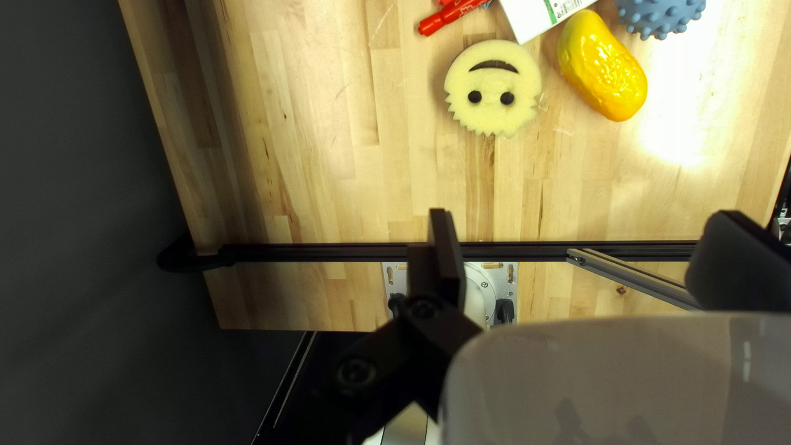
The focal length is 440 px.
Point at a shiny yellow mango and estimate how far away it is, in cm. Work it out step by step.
Pixel: (600, 67)
Edge pixels: (564, 25), (636, 110)
Span in pixels = sqrt((636 - 564)**2 + (110 - 25)**2) = 111 px
Physical span ~ 11.4 cm
Distance from the camera = focal length * physical span / span in pixels = 440 * 11.4 / 111 = 45.2 cm
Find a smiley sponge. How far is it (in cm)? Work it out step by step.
Pixel: (492, 79)
Edge pixels: (446, 76), (535, 97)
Span in pixels = sqrt((535 - 446)**2 + (97 - 76)**2) = 91 px
Physical span ~ 9.6 cm
Distance from the camera = focal length * physical span / span in pixels = 440 * 9.6 / 91 = 46.4 cm
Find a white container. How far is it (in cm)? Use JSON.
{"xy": [531, 19], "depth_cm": 44.0}
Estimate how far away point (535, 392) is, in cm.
6.7
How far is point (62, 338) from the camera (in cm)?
48.5
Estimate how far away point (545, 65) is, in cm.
48.4
